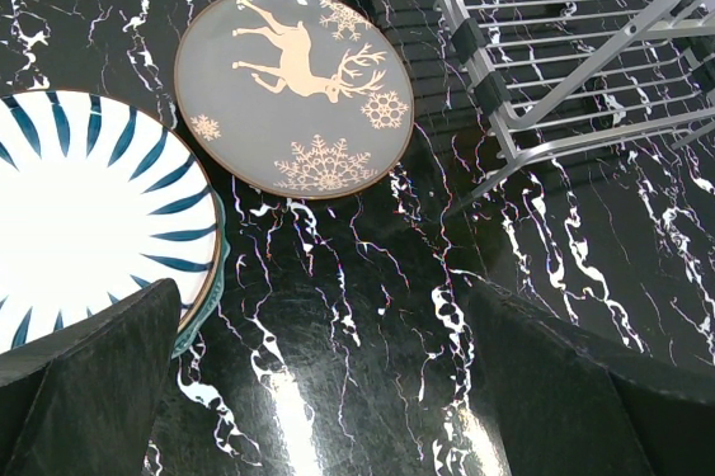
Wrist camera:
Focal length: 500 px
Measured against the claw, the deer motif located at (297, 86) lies left.
